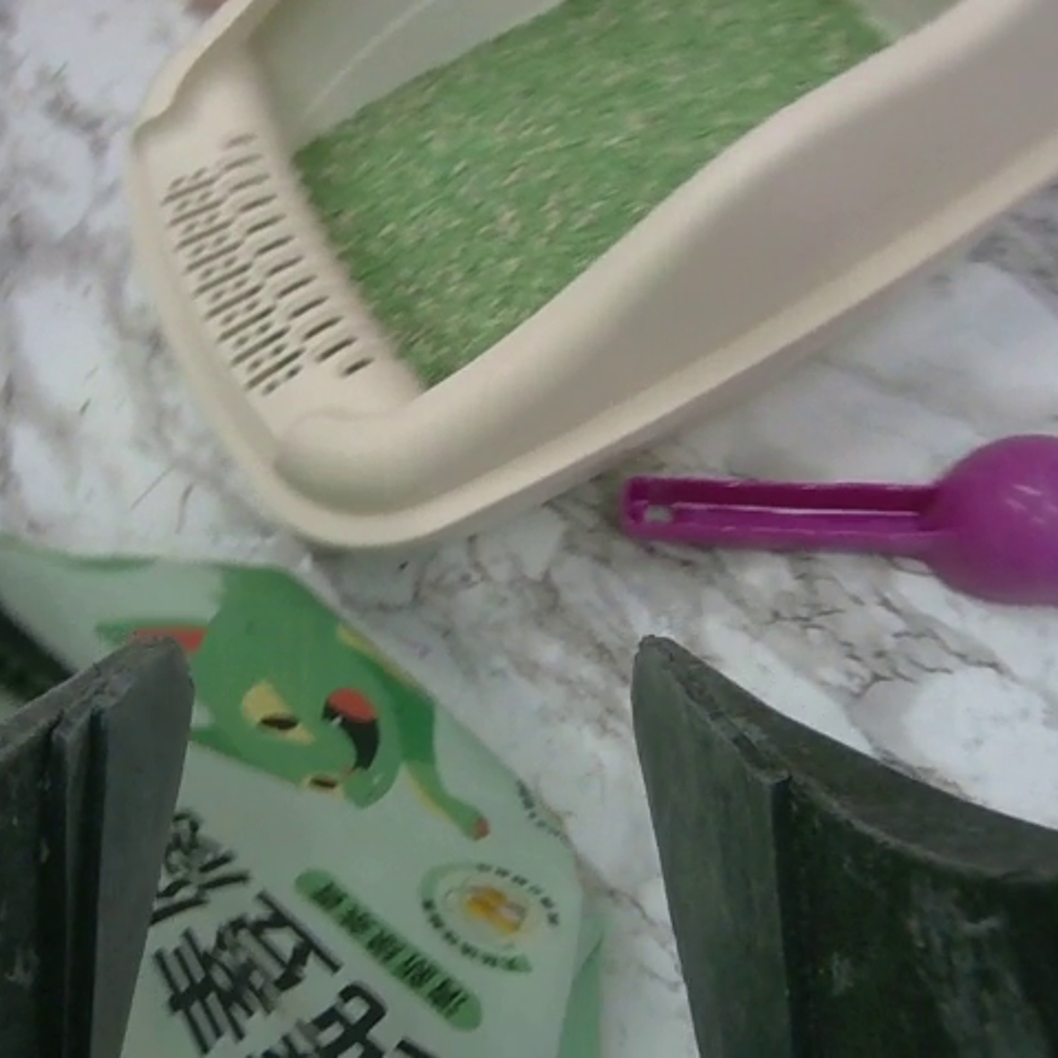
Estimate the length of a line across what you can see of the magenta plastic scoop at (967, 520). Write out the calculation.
Real span ≈ 4.9 cm
Edge pixels: (962, 590), (972, 452)
Span in the image = √((972 − 962)² + (590 − 452)²) = 138 px
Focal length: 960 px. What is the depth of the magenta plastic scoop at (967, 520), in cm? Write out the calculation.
Distance from the camera = focal length × real span / span in the image = 960 × 4.9 / 138 = 34.1 cm
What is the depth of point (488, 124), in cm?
45.9
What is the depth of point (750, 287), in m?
0.30
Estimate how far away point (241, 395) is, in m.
0.36
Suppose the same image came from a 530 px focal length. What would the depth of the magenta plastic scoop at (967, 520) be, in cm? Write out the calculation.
Distance from the camera = focal length × real span / span in the image = 530 × 4.9 / 138 = 18.8 cm
